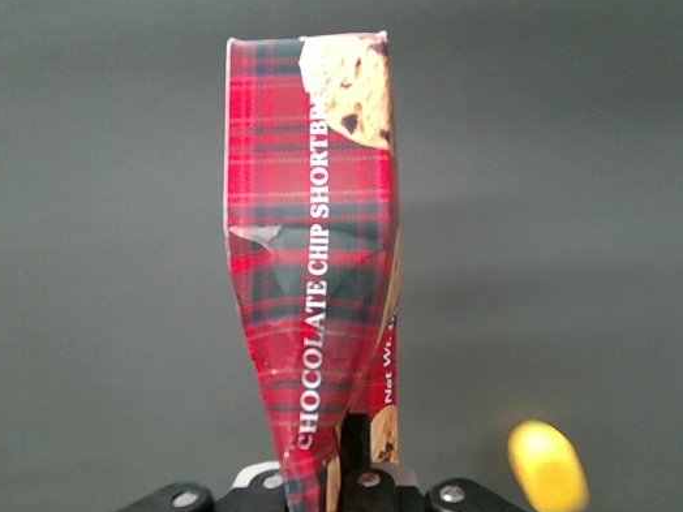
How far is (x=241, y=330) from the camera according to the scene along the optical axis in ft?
1.42

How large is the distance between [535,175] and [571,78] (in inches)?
3.19

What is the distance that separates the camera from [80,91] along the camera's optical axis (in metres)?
0.42

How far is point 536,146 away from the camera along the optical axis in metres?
0.41

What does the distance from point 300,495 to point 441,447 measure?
36.8cm

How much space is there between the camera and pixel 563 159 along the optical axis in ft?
1.33

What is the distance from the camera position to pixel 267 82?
115 millimetres

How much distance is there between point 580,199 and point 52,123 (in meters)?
0.44

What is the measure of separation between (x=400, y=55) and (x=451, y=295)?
0.653ft

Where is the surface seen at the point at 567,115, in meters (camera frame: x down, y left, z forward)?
(-0.114, -0.183, 0.403)

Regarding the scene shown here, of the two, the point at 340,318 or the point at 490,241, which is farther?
the point at 490,241

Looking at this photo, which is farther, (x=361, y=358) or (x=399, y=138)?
(x=399, y=138)

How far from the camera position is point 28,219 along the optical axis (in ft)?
1.42

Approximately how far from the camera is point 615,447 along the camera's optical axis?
1.403 feet

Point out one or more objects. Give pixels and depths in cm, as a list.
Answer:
- red cookie box [317,279]: 10.3 cm
- yellow lemon-like fruit [548,472]: 40.1 cm
- dark desk [623,147]: 40.3 cm

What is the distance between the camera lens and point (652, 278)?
412 millimetres

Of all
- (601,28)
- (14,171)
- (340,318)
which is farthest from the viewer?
(14,171)

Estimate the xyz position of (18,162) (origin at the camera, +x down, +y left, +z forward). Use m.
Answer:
(-0.077, 0.264, 0.429)
